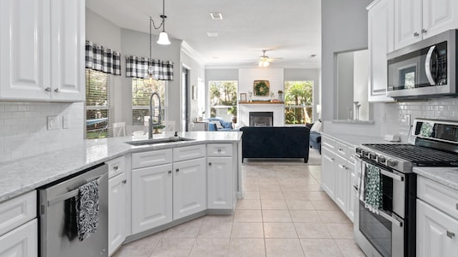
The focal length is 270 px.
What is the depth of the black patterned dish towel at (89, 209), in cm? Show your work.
Opposite edges: (87, 182), (87, 238)
Physical span: about 34.2 cm
Span in the image = 238 - 182 = 56 px
Depth = focal length * physical span / span in the image = 270 * 34.2 / 56 = 164.9 cm
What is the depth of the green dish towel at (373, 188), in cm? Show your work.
Opposite edges: (374, 165), (371, 211)
Physical span: about 33.2 cm
Span in the image = sqrt((374 - 371)^2 + (211 - 165)^2) = 46 px
Depth = focal length * physical span / span in the image = 270 * 33.2 / 46 = 194.9 cm
